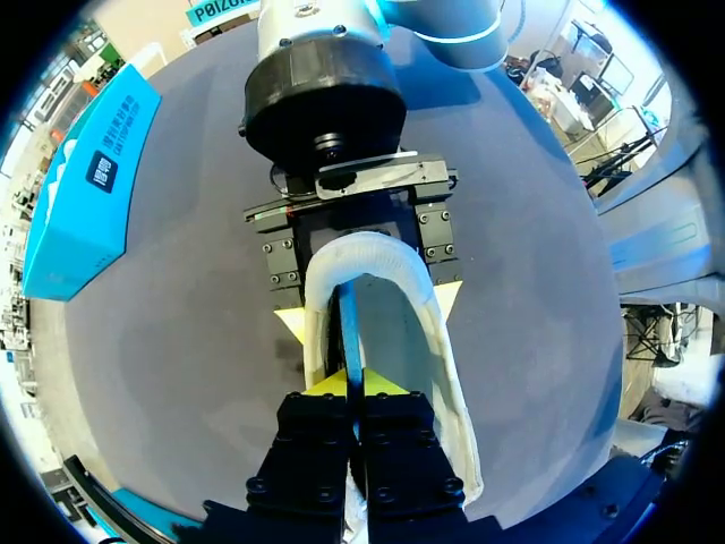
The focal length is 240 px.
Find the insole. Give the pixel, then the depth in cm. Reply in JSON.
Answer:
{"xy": [349, 323], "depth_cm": 10.8}

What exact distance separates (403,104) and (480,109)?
259 millimetres

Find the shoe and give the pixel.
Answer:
[442,375]

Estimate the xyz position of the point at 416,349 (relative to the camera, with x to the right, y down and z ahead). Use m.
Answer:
(0.045, 0.057, 0.180)

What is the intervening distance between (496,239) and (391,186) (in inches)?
5.36

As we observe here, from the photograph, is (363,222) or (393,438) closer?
(393,438)

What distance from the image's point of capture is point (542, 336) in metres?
0.18

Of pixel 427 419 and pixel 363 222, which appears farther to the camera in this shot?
pixel 363 222

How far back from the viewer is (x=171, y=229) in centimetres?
20.6

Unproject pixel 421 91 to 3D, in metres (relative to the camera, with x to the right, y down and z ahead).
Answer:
(0.080, -0.237, 0.230)

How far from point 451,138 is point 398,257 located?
22.0 centimetres

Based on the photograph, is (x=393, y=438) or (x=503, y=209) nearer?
(x=393, y=438)

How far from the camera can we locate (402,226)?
20.1cm

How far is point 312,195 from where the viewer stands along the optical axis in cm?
13.4

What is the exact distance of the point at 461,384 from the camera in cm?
17.9

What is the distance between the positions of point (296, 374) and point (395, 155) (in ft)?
0.58

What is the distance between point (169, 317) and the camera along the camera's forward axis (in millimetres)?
191

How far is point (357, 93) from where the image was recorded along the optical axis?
0.204 feet

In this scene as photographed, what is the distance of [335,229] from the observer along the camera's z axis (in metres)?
0.20
